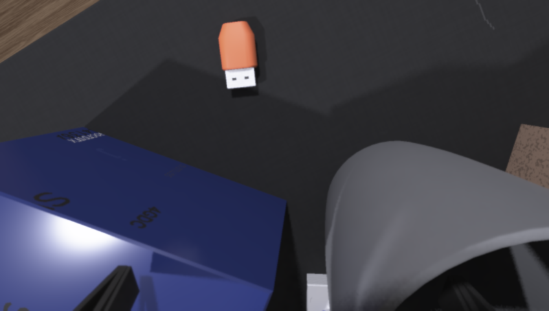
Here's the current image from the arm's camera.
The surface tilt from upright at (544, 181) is 0°.
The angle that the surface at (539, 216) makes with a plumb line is 0°.
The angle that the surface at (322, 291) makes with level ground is 0°.
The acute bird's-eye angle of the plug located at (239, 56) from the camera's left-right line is 84°.
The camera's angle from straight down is 13°.
